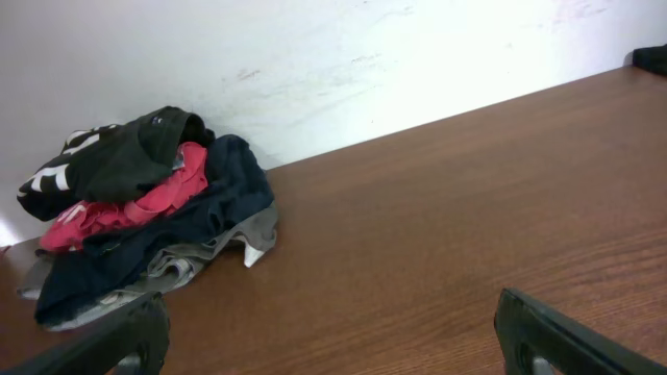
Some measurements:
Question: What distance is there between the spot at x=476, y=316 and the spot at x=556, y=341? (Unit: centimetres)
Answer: Best guess: 22.5 cm.

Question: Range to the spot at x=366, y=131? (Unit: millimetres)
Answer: Approximately 627 mm.

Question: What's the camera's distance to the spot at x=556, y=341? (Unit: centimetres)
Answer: 7.0 cm or so.

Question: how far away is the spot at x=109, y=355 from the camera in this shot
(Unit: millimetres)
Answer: 71 mm or so.

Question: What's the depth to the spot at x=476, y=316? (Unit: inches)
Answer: 10.7 in.

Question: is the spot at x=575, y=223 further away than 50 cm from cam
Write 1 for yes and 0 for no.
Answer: 0

